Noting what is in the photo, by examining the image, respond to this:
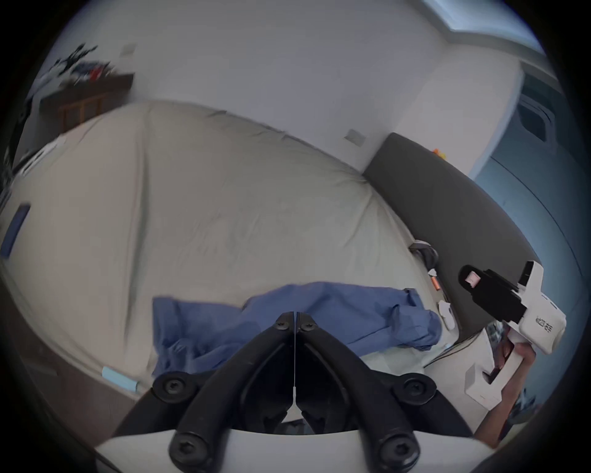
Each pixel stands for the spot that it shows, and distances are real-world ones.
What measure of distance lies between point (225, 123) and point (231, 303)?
940mm

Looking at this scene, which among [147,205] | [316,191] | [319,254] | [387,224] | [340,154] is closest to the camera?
[147,205]

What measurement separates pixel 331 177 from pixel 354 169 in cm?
73.9

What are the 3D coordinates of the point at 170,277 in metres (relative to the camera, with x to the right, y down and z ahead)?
(-0.176, 0.057, 0.203)

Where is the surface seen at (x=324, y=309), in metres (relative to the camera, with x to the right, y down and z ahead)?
(0.048, 0.118, 0.270)

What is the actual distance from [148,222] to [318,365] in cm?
32.4

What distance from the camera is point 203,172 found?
1.323ft

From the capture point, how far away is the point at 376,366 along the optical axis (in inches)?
9.95

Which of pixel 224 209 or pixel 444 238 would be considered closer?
pixel 224 209

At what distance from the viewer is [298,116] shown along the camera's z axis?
1.127 m

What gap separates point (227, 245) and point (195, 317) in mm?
144

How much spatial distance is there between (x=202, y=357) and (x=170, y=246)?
0.583 ft

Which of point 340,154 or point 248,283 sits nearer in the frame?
point 248,283

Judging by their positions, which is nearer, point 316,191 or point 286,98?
point 316,191

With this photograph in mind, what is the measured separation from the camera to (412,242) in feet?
2.743

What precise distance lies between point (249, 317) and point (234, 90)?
1413 mm

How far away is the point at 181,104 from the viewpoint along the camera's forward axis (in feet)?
2.502

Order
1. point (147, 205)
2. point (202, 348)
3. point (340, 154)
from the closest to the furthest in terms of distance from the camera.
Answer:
1. point (202, 348)
2. point (147, 205)
3. point (340, 154)

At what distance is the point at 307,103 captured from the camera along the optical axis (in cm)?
105.5

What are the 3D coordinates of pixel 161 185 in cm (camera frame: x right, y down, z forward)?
(-29.5, -11.4, 30.0)

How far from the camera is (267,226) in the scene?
1.251 ft

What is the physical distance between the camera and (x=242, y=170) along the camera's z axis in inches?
19.81

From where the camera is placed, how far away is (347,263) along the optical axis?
0.427 m
